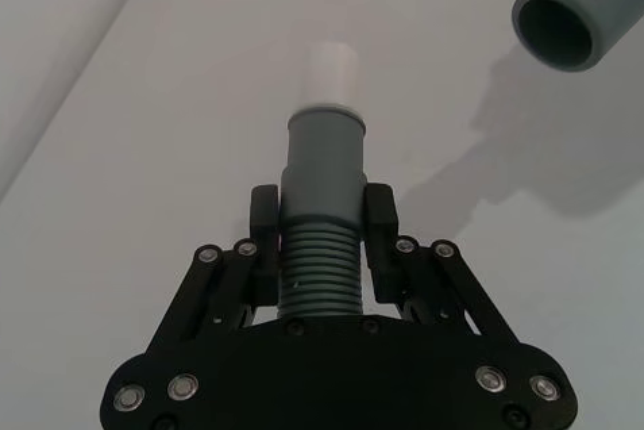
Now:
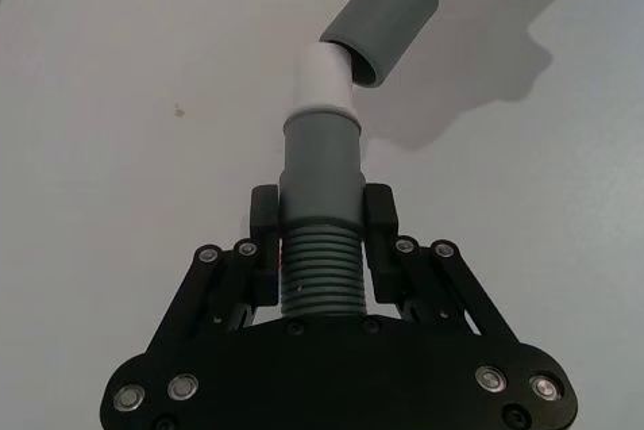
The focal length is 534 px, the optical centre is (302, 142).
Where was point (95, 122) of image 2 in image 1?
[230, 105]
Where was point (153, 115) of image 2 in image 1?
[286, 106]
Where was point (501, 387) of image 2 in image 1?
on the gripper
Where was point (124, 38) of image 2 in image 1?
[264, 26]
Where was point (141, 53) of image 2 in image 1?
[279, 42]
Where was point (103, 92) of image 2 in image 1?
[239, 76]
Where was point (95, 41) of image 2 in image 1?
[235, 25]
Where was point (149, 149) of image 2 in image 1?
[280, 139]
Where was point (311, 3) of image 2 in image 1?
[455, 12]
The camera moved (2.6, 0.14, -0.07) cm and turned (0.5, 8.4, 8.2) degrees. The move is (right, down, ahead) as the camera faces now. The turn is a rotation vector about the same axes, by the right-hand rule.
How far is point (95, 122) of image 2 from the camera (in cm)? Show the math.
In image 1: (230, 105)
Lens distortion: small
Without the rotation = (230, 105) rotated by (-0.5, -8.4, -8.2) degrees = (144, 125)
Disparity in x = 144 - 95 = 49 px
Pixels from centre = 144 - 302 = -158 px
Depth = (focal length * move right - pixels from centre * move ahead) / disparity = (534 * 2.6 - (-158) * (-0.07)) / 49 = (1388.4 - 11.06) / 49 = 1377.34 / 49 = 28.1 cm
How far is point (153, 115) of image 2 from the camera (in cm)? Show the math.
In image 1: (286, 106)
Lens distortion: small
Without the rotation = (286, 106) rotated by (-0.5, -8.4, -8.2) degrees = (202, 118)
Disparity in x = 202 - 153 = 49 px
Pixels from centre = 202 - 302 = -100 px
Depth = (focal length * move right - pixels from centre * move ahead) / disparity = (534 * 2.6 - (-100) * (-0.07)) / 49 = (1388.4 - 7) / 49 = 1381.4 / 49 = 28.2 cm
